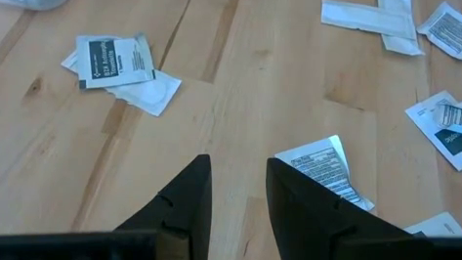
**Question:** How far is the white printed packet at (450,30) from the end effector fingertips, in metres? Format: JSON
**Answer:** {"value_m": 0.308}

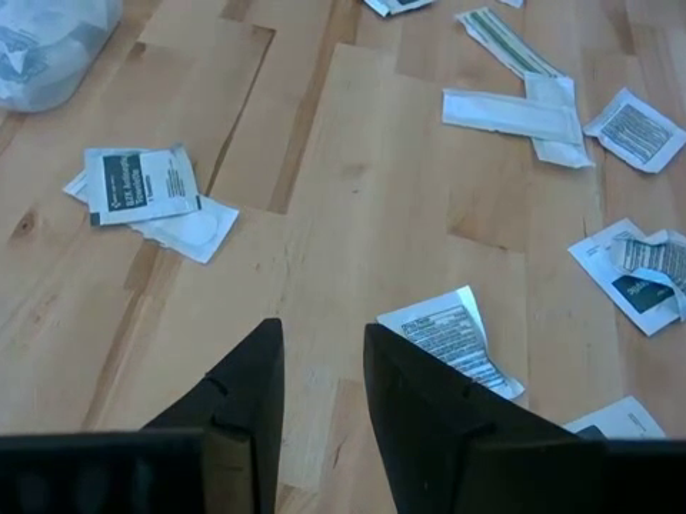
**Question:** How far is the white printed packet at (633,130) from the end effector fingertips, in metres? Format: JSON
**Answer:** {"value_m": 0.307}

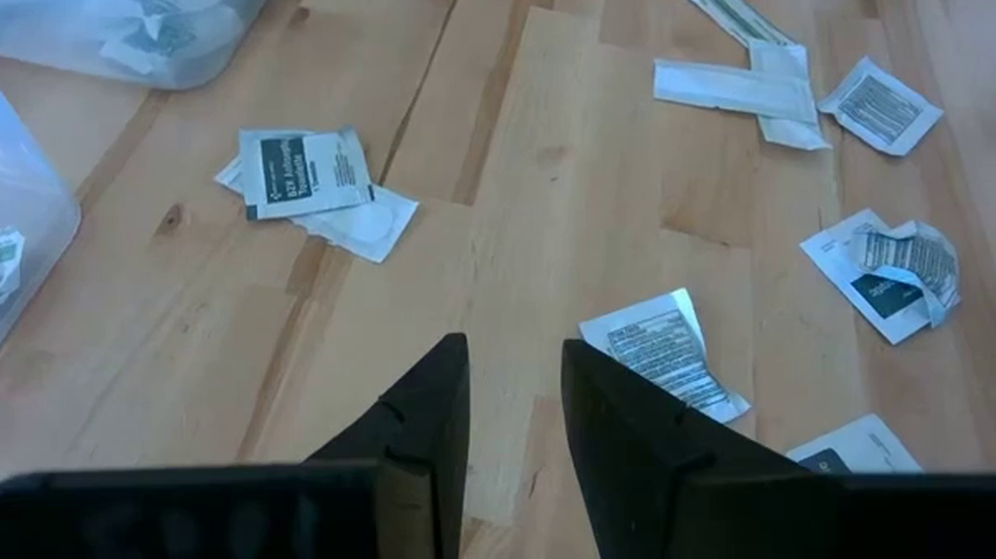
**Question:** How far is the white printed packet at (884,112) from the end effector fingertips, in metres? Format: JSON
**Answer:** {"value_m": 0.307}

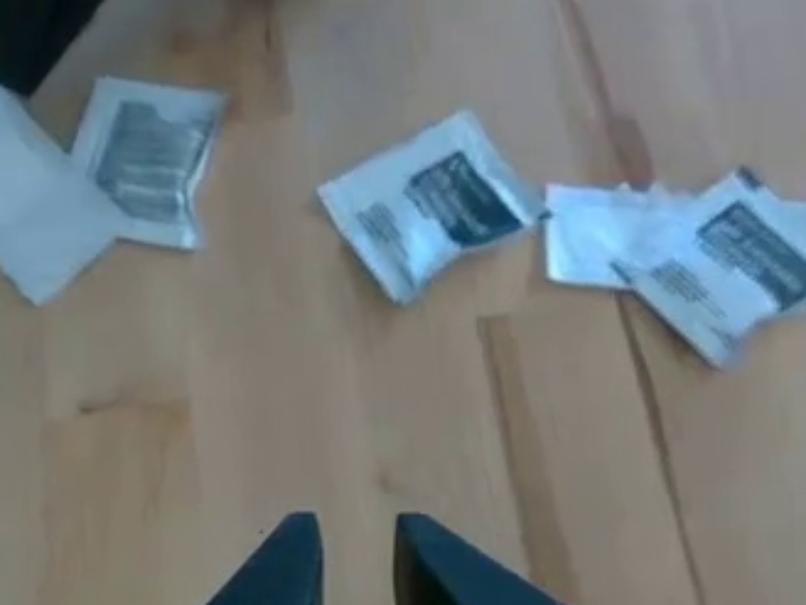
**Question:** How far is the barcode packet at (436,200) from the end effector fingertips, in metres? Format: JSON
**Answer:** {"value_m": 0.169}

